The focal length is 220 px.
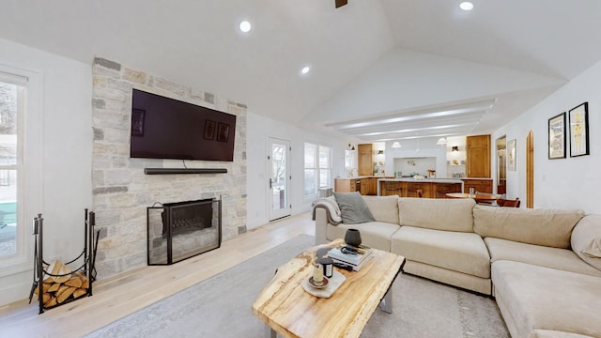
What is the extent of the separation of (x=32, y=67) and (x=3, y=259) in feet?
6.06

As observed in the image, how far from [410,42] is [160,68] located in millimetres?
4063

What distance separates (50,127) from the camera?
88.0 inches

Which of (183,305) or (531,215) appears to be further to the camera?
(531,215)

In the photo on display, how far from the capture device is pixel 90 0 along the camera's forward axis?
202 cm

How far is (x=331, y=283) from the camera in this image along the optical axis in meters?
1.50

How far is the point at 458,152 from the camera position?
823 centimetres

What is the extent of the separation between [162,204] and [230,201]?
1159 mm

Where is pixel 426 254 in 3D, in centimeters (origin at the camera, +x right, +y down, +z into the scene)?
(138, 94, 240)

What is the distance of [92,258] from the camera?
2.36 m

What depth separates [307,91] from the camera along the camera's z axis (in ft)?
15.3

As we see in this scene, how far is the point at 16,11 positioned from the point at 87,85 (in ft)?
2.36

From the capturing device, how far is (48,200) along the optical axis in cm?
224

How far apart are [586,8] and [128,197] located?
5.06 m

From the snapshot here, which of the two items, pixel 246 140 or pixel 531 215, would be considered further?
pixel 246 140

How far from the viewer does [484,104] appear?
3982 millimetres

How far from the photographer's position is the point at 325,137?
7.31 meters

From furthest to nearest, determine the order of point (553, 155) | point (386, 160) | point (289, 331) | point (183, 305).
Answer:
point (386, 160) → point (553, 155) → point (183, 305) → point (289, 331)

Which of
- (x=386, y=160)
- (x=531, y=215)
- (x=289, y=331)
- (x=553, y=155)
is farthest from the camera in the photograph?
(x=386, y=160)

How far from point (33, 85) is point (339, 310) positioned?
338 cm

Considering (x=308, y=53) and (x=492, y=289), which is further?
(x=308, y=53)

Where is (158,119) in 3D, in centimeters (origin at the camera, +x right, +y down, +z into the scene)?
(-185, -64, 285)

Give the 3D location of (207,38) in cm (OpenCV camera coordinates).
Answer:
(-119, -166, 280)
